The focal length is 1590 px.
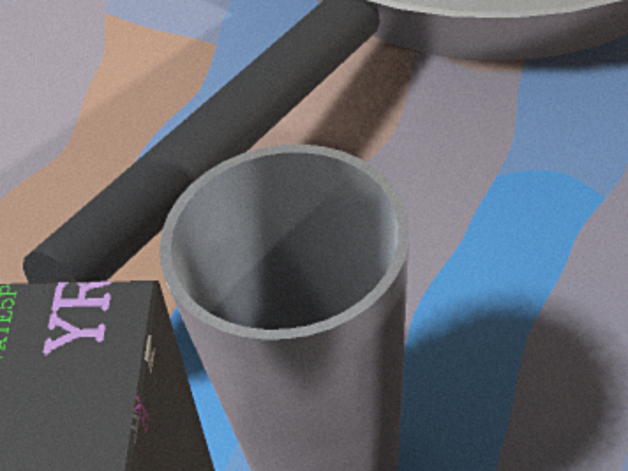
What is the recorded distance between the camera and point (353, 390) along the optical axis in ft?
1.409

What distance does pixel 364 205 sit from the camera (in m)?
0.441

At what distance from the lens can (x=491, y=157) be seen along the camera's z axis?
57.9cm

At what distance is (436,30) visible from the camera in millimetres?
584

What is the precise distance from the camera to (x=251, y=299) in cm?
47.3

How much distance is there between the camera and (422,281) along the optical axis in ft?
1.793

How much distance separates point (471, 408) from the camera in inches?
20.15
